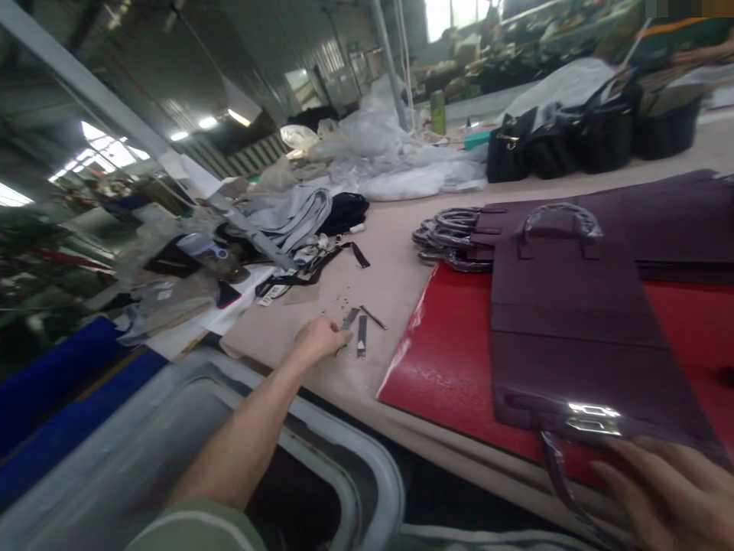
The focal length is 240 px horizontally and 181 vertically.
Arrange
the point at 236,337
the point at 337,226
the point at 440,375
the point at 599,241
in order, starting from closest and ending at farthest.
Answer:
1. the point at 440,375
2. the point at 599,241
3. the point at 236,337
4. the point at 337,226

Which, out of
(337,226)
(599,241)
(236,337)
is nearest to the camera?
(599,241)

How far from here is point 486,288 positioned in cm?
45.9

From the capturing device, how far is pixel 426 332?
0.42 metres

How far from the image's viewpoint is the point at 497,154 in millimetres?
726

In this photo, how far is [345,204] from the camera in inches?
33.05

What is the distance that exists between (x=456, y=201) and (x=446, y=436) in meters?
0.74

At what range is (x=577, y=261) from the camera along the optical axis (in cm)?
41.0

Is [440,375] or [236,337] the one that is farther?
[236,337]

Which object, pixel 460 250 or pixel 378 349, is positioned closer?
pixel 378 349

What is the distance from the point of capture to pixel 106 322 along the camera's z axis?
92.4 centimetres

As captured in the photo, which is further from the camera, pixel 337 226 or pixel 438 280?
pixel 337 226

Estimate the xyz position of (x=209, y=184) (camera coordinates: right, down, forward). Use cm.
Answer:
(-33.0, -25.3, 48.6)

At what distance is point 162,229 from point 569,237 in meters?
1.30

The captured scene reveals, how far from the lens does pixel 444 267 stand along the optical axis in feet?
1.75

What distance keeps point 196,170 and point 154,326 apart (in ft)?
1.74

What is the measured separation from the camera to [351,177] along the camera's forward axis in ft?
3.48

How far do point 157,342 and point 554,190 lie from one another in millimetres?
1148

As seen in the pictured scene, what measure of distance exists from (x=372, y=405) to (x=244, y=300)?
1.585 feet

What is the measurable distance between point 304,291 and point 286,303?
2.40 inches

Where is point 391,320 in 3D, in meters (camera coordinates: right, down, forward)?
(0.047, 0.119, 0.488)

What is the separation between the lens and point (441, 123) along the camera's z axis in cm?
133.6

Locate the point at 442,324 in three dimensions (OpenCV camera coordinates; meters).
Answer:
(0.131, 0.112, 0.430)
